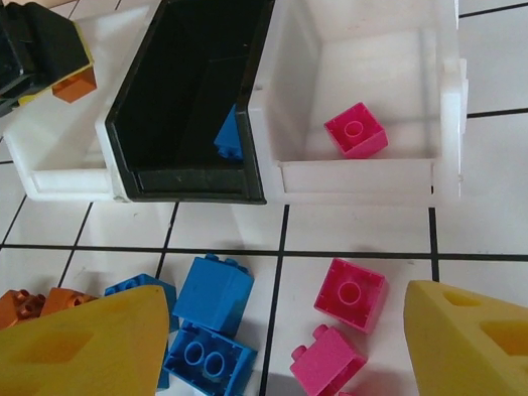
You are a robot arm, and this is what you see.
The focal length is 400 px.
Q: From the wrist camera's view, if the gripper slides left, is it moving toward or away from the pink lego seen at (352, 295)?
[A] away from [B] toward
A: [A] away from
Q: Would the left-right distance between the pink brick seen at (357, 133) and the blue lego seen at (213, 363) start shrinking if the pink brick seen at (357, 133) rolled toward the left of the picture?
[A] yes [B] no
A: [A] yes
Q: If a printed copy of the photo were rotated by 180 degrees once, where would the pink lego seen at (352, 295) be, left or right?
[A] right [B] left
A: [B] left
Q: In the camera image, which way does the gripper travel when it goes straight from the pink brick seen at (357, 133) over to the blue lego seen at (213, 363): right or left?
[A] right [B] left
A: [B] left
